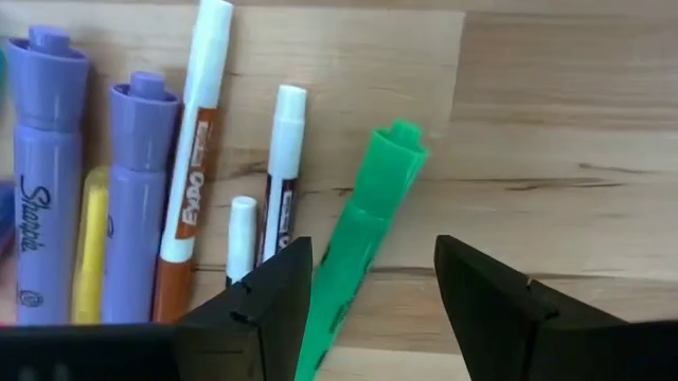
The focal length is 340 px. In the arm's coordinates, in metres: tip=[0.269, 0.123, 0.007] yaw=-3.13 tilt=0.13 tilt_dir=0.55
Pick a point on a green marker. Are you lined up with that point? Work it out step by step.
Green marker: at (366, 227)
Going straight down, the gripper lands at: (377, 239)
Error right in the picture ~ -0.004 m
Error up in the picture ~ 0.005 m
Picture right, in the arm's axes = (cos(yaw), sin(yaw)) = (cos(-3.13), sin(-3.13)) = (-1.000, -0.012)
Picture up, in the arm's axes = (-sin(yaw), cos(yaw)) = (0.012, -1.000)
Move = error right * picture right + error up * picture up = -0.004 * (-1.000, -0.012) + 0.005 * (0.012, -1.000) = (0.004, -0.005) m
Target = tip + move = (0.269, 0.123) + (0.004, -0.005) = (0.273, 0.118) m
Length of the move = sqrt(0.004**2 + (-0.005)**2) = 0.006 m
Lined up (within 0.02 m)? 0.006 < 0.02, so yes
